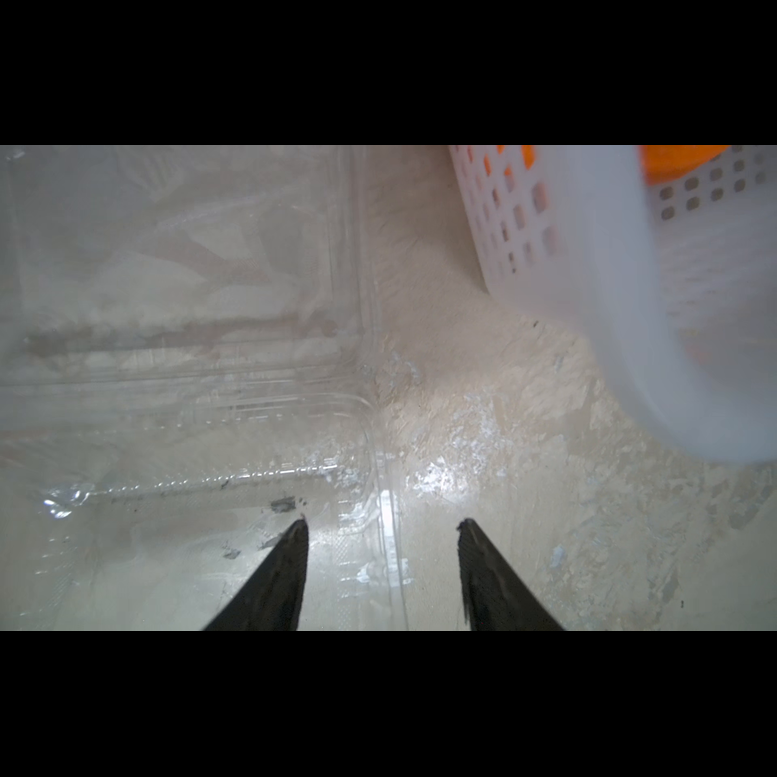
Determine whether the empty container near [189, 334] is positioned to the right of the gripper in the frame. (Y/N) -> N
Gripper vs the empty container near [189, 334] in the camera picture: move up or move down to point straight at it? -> up
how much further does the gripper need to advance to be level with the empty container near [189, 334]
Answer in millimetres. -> approx. 68 millimetres
